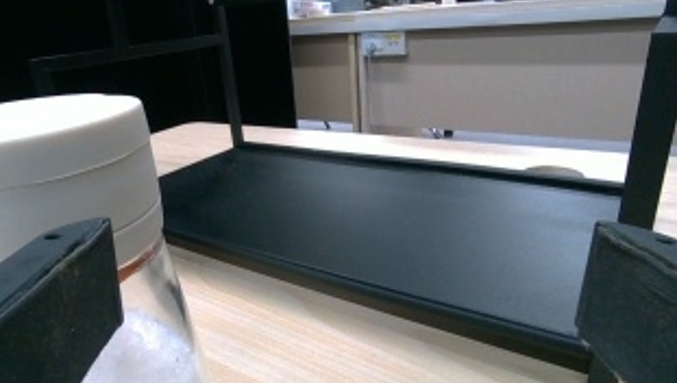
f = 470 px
Prompt: depth of point column 593, row 42
In feet, please. Number only.
Response: 4.8

Prompt: Where along the depth axis is point column 525, row 96, counting from the camera, in feet? Number only.
Response: 5.3

Prompt: What depth does the camera see point column 484, row 118 at, in feet? Number only.
Response: 5.6

Prompt: Point column 445, row 72 is how far from the camera, in feet? Number only.
Response: 5.6

Prompt: Where along the depth axis is point column 599, row 62, counting from the camera, in feet? Number only.
Response: 4.9

Prompt: Based on this photo, what's the distance between point column 475, row 53 and point column 593, row 42, in feet? Number only.
Response: 1.1

